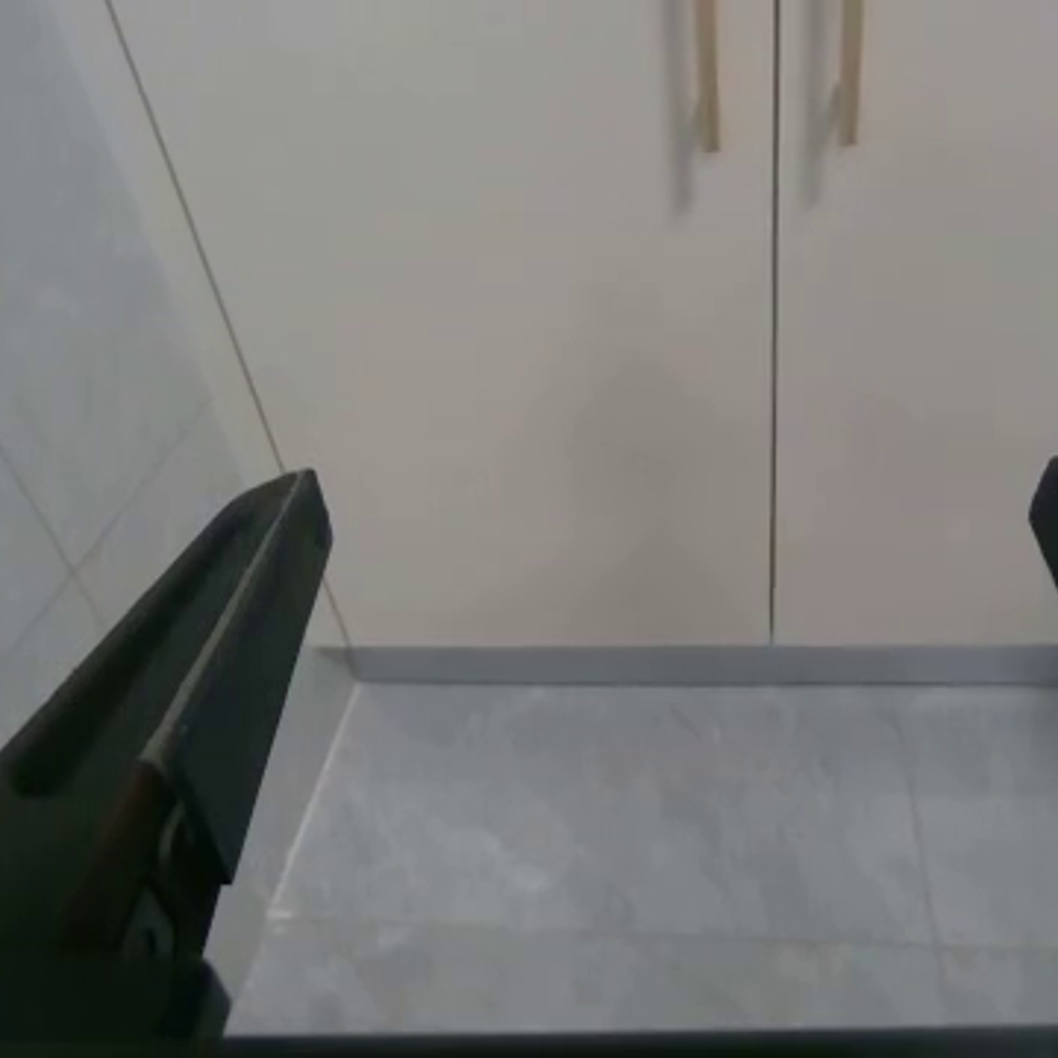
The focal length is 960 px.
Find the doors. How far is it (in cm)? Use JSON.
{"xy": [765, 295], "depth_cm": 68.3}
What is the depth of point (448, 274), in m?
0.687
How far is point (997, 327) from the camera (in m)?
0.686
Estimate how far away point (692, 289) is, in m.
0.683
